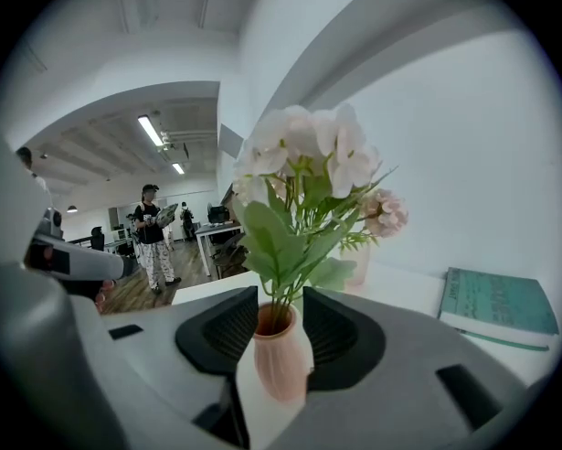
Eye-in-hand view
If I'm looking through this camera, how far away is pixel (175, 142)?
(1) 137 cm
(2) 239 cm
(3) 78 cm
(4) 45 cm
=> (2) 239 cm
Camera-to-pixel (369, 110) range?
(1) 30 cm
(2) 10 cm
(3) 17 cm
(4) 53 cm
=> (1) 30 cm
Distance, pixel (175, 142) to pixel (185, 294)?
(1) 184 cm
(2) 363 cm
(3) 93 cm
=> (2) 363 cm
If I'm looking through this camera, how far away is pixel (161, 184)?
(1) 388 cm
(2) 671 cm
=> (1) 388 cm
Camera distance of pixel (185, 294)?
(1) 60 cm
(2) 21 cm
(3) 35 cm
(4) 103 cm
=> (3) 35 cm
Is pixel (184, 198) at a shallower depth than pixel (305, 107)?
(1) Yes
(2) No
=> (2) No
